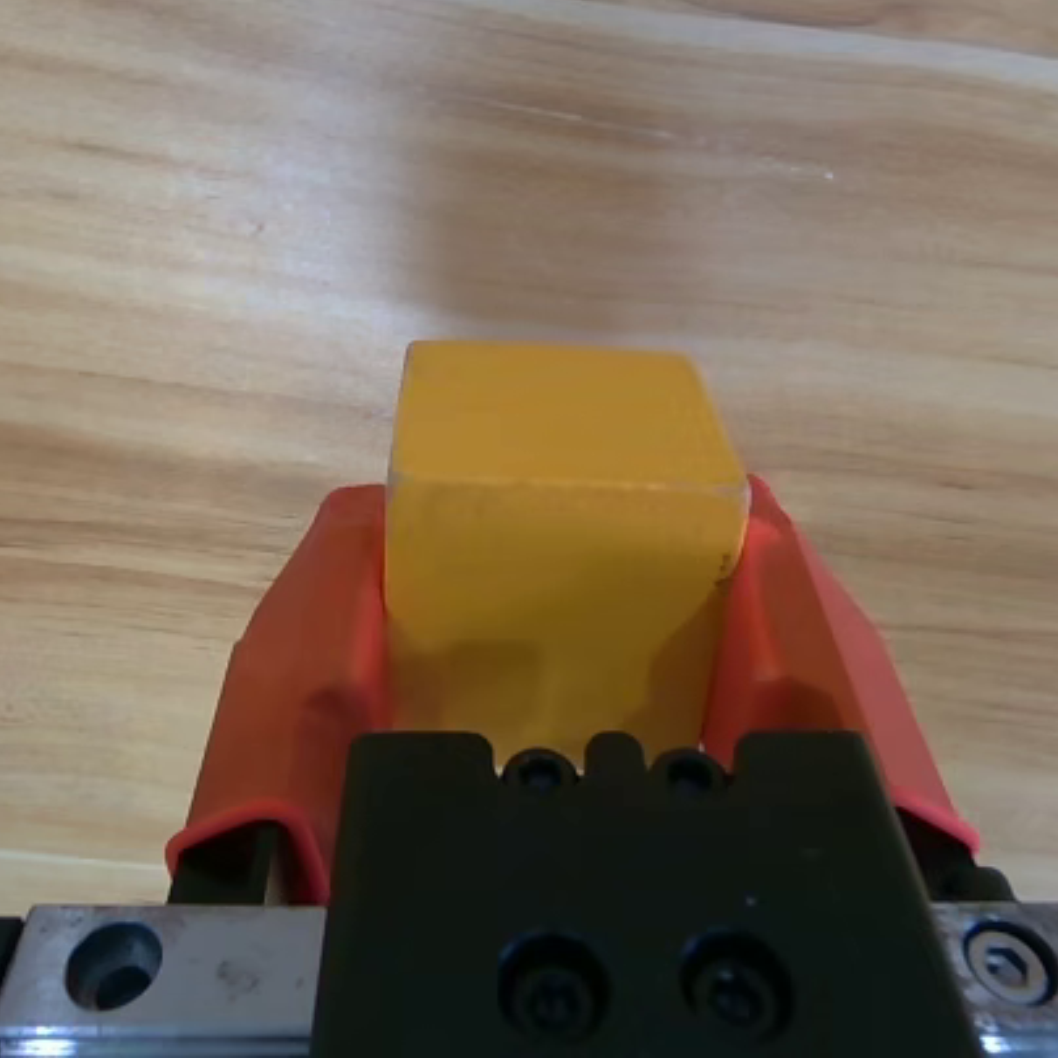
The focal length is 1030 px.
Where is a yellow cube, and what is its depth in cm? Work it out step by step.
Location: (564, 480)
Opposite edges: (386, 551), (737, 551)
Apparent span = 737 − 386 = 351 px
True span ≈ 4.0 cm
Distance = focal length × true span / apparent span = 1030 × 4.0 / 351 = 11.7 cm
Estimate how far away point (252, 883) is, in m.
0.086
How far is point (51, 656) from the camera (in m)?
0.229
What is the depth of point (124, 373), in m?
0.195
